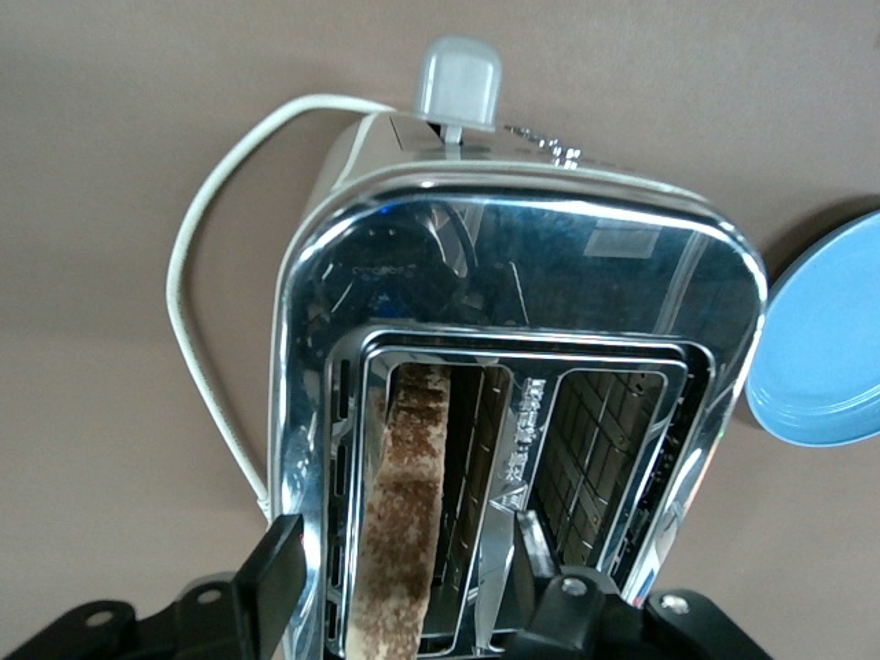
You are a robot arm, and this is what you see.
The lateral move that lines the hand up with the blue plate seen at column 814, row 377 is 30 cm to the right.
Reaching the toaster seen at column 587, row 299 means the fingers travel 5 cm to the right, 7 cm up and 1 cm back.
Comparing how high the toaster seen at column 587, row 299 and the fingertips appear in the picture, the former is higher.
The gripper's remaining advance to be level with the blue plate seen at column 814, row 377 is 25 cm.
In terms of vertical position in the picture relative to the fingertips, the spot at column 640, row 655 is further down.
